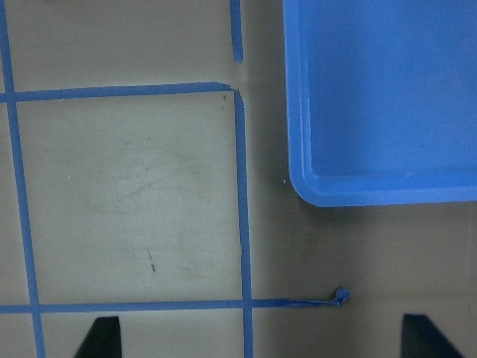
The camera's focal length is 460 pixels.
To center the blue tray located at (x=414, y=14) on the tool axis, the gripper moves 16.9 centimeters to the right and 16.2 centimeters up.
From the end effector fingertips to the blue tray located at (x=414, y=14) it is 39.2 centimeters.
